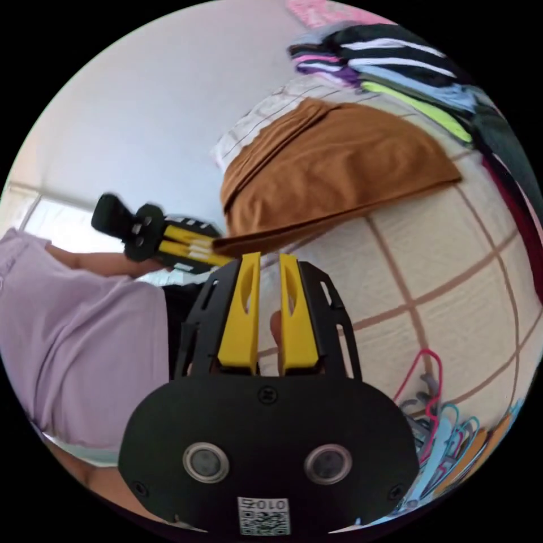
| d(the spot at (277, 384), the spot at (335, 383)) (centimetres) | 2.1 |
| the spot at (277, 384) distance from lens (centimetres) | 4.8 |
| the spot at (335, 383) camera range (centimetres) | 4.6 |
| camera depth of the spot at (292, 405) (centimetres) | 4.2 |
